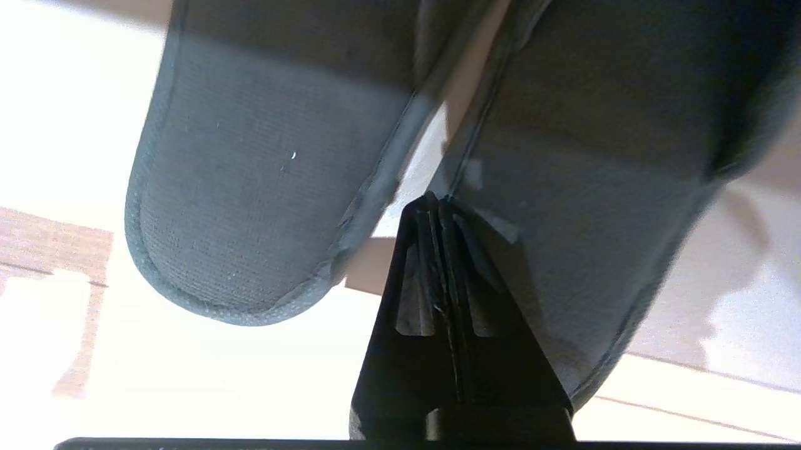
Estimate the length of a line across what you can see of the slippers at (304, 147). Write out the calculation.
Real size ~ 8.2 cm
Edges: (149, 109), (401, 172)
Apparent size = sqrt((401 - 149)**2 + (172 - 109)**2) = 260 px
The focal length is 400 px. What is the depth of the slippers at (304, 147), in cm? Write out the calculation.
Distance from the camera = focal length * real size / apparent size = 400 * 8.2 / 260 = 12.6 cm
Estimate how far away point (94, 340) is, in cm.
22.5
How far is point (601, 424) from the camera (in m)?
0.25
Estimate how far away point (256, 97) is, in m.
0.12
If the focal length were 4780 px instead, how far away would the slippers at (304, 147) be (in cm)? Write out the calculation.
Distance from the camera = focal length * real size / apparent size = 4780 * 8.2 / 260 = 150.8 cm
